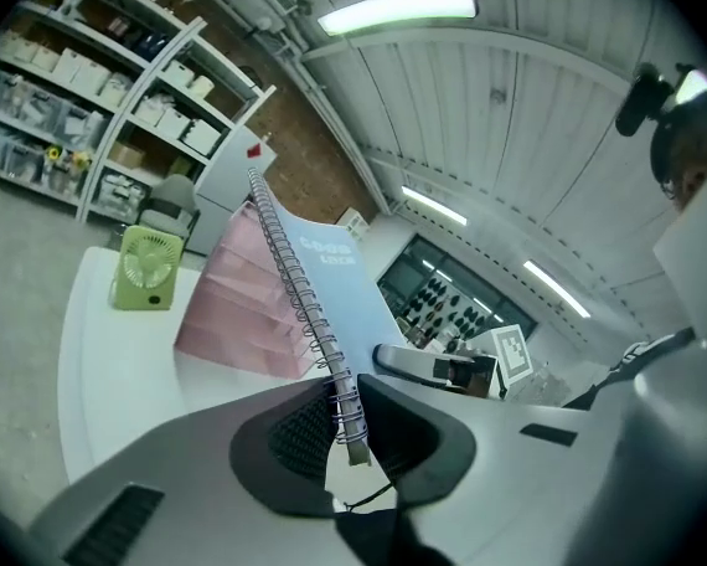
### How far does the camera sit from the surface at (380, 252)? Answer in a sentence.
The surface at (380, 252) has a depth from the camera of 463.2cm.

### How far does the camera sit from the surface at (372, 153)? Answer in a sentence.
The surface at (372, 153) has a depth from the camera of 298.7cm.

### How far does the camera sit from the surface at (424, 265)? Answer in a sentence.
The surface at (424, 265) has a depth from the camera of 435.5cm.

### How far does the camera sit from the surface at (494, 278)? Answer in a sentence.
The surface at (494, 278) has a depth from the camera of 363.5cm.

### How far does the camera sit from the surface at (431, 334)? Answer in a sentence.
The surface at (431, 334) has a depth from the camera of 395.5cm.

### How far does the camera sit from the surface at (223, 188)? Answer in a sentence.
The surface at (223, 188) has a depth from the camera of 162.2cm.

